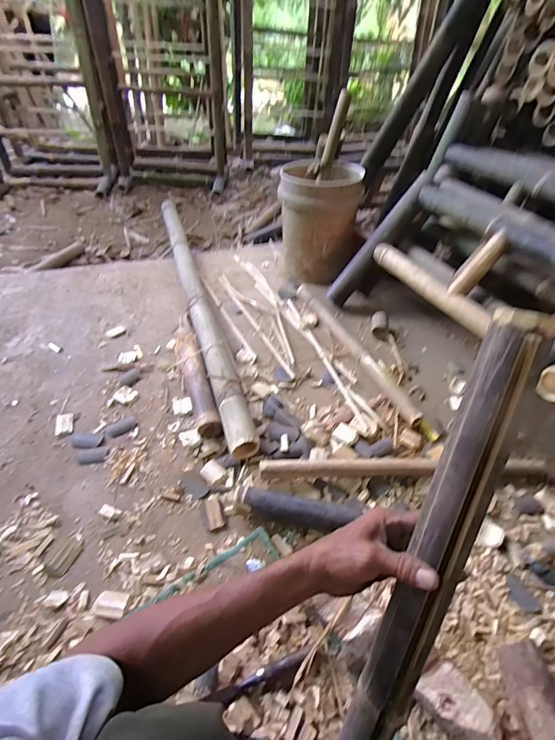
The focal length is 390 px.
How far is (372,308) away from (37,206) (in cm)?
198.1

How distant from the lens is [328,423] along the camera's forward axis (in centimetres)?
96.8

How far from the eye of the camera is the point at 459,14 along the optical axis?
126.1 centimetres

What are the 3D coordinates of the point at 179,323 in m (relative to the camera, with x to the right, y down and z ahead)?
(-0.313, -0.151, 1.251)

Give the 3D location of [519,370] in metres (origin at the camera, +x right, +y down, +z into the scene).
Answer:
(0.212, 0.000, 0.338)

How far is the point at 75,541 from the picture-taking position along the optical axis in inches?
29.42

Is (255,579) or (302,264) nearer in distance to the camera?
(255,579)

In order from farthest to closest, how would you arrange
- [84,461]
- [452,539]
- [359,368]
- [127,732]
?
[359,368]
[84,461]
[452,539]
[127,732]

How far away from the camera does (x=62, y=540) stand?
750 mm

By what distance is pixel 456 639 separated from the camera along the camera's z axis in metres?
0.661

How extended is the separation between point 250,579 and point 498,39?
6.001ft

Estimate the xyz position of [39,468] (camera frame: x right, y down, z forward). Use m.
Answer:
(-0.516, 0.212, 0.855)

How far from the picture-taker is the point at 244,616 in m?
0.392

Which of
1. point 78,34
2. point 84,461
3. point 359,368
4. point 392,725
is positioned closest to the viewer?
point 392,725

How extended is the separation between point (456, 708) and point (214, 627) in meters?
0.422

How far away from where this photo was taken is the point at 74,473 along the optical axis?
858 millimetres

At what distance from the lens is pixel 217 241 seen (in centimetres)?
210.6

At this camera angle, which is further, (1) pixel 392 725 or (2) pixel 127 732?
(1) pixel 392 725

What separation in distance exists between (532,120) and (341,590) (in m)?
1.551

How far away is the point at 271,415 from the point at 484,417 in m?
0.675

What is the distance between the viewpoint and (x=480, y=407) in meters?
0.353

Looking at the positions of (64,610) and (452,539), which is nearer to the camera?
(452,539)

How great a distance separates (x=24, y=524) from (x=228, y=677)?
1.570 feet
